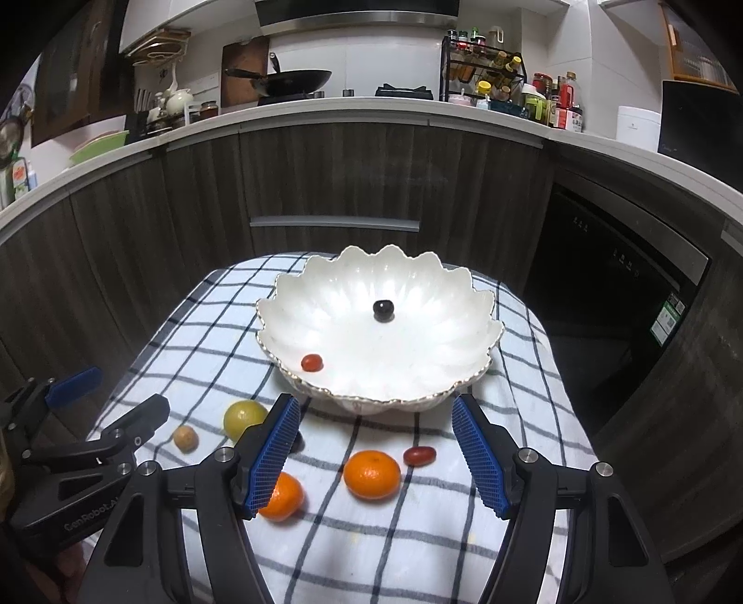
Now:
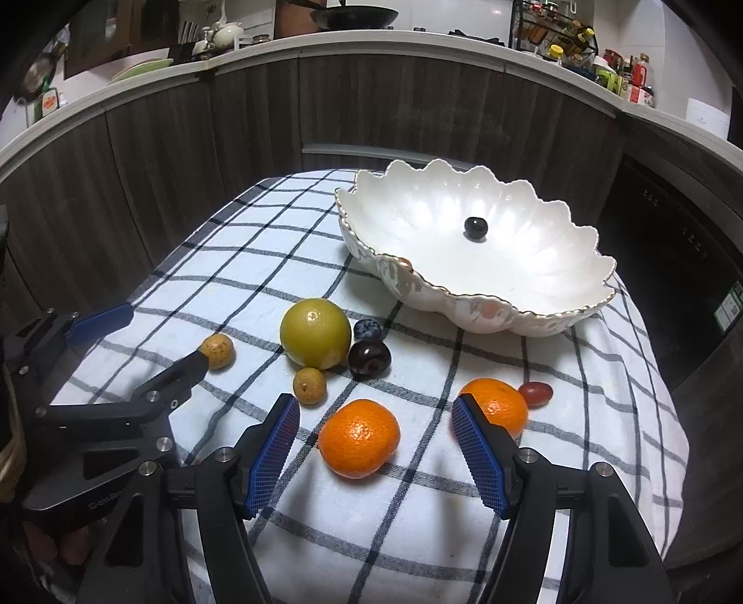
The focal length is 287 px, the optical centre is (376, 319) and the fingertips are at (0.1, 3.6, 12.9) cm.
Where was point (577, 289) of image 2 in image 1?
[470, 356]
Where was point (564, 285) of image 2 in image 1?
[460, 353]
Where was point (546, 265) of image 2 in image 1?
[447, 335]
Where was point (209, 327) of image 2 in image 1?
[177, 418]
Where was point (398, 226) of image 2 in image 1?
[316, 318]
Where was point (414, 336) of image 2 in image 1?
[323, 417]
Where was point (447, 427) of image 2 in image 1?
[345, 485]
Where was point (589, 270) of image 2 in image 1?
[482, 336]
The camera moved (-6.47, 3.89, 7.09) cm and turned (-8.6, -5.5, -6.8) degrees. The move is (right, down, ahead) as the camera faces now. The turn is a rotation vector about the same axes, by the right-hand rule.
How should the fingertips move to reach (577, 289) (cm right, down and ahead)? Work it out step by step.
Match in image 1: (470, 356)
Lens distortion: too large to triangulate
Estimated depth ≈ 22.5 cm
Right of the camera ≈ 19.4 cm
Down from the camera ≈ -2.9 cm
From the fingertips = (right, down, depth) − fingertips = (19.4, -2.9, 22.5) − (0.1, 3.6, 12.9) = (19.3, -6.5, 9.6) cm
Between the fingers? no
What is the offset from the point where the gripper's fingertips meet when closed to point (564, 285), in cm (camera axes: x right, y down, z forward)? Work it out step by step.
Match in image 1: (460, 353)
Lens distortion: too large to triangulate
Estimated depth ≈ 24.5 cm
Right of the camera ≈ 19.2 cm
Down from the camera ≈ -3.4 cm
From the fingertips = (right, down, depth) − fingertips = (19.2, -3.4, 24.5) − (0.1, 3.6, 12.9) = (19.1, -7.0, 11.6) cm
Between the fingers? no
